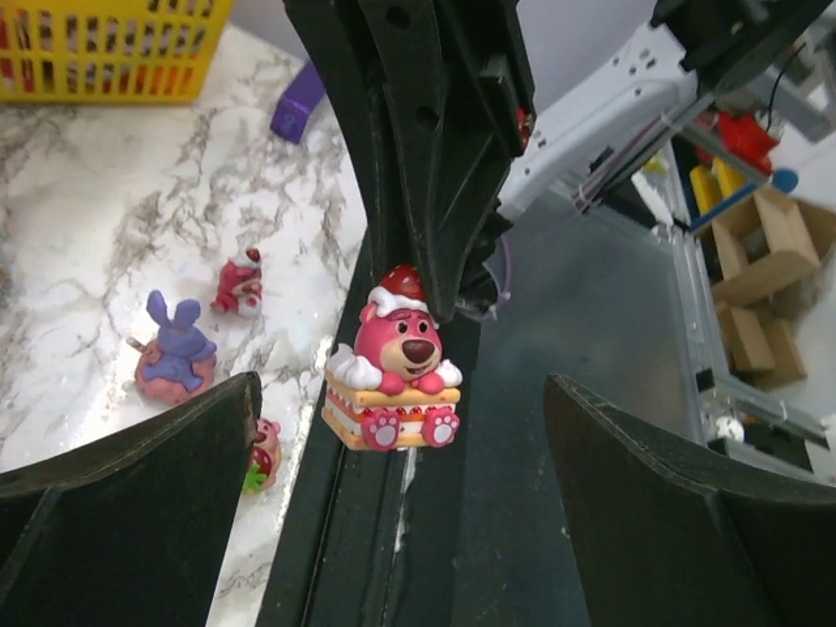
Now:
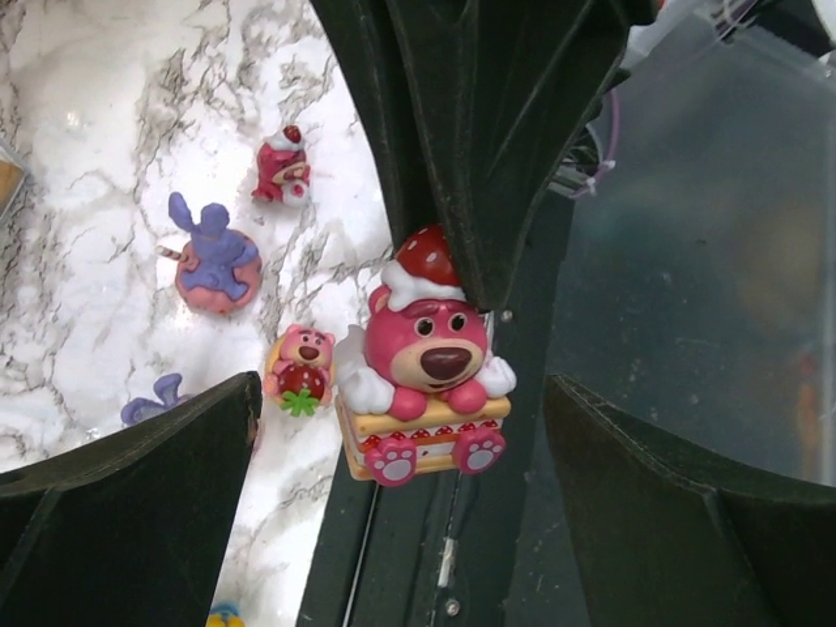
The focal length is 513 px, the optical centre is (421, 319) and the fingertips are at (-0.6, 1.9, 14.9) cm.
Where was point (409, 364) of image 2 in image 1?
[393, 350]
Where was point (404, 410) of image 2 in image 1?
[390, 387]
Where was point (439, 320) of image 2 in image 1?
[411, 323]
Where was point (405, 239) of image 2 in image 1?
[386, 272]
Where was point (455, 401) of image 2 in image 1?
[423, 386]
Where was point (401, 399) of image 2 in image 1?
[387, 379]
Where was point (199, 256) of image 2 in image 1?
[163, 349]
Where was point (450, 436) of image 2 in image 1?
[419, 416]
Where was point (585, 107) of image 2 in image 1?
[489, 202]
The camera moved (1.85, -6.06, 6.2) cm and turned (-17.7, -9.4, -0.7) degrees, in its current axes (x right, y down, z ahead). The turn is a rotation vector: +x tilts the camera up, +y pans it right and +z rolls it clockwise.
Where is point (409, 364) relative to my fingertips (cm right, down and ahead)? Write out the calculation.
Same point in image 1: (393, 350)
Lens distortion: small
With the camera's turn undone = (393, 350) rotated by (17.7, 9.4, 0.7) degrees = (479, 188)
Disparity in y = 188 - 364 = -176 px
Pixels from centre = 188 - 319 = -131 px
Depth = (focal length · move down - pixels from centre · move ahead) / disparity = (513 · (-6.06) - (-131) · 6.2) / (-176) = (-3108.78 - (-812.2)) / (-176) = -2296.58 / (-176) = 13.0 cm
Right of the camera = (x - centre x) · depth / focal length = (409 - 421) · 13.0 / 513 = -0.3 cm
Down from the camera = (y - centre y) · depth / focal length = (364 - 319) · 13.0 / 513 = 1.1 cm
From the fingertips = (right, down, depth) - fingertips = (-0.3, 1.1, 13.0) - (-0.6, 1.9, 14.9) = (0.3, -0.8, -1.9) cm
Would the fingertips close on that exact spot? no
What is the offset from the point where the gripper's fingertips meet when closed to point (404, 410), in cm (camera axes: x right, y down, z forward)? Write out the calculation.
Same point in image 1: (390, 387)
Lens distortion: small
With the camera's turn undone = (390, 387) rotated by (17.7, 9.4, 0.7) degrees = (475, 227)
Disparity in y = 227 - 410 = -183 px
Pixels from centre = 227 - 319 = -92 px
Depth = (focal length · move down - pixels from centre · move ahead) / disparity = (513 · (-6.06) - (-92) · 6.2) / (-183) = (-3108.78 - (-570.4)) / (-183) = -2538.38 / (-183) = 13.9 cm
Right of the camera = (x - centre x) · depth / focal length = (404 - 421) · 13.9 / 513 = -0.5 cm
Down from the camera = (y - centre y) · depth / focal length = (410 - 319) · 13.9 / 513 = 2.5 cm
From the fingertips = (right, down, depth) - fingertips = (-0.5, 2.5, 13.9) - (-0.6, 1.9, 14.9) = (0.1, 0.6, -1.0) cm
Would the fingertips close on that exact spot? yes
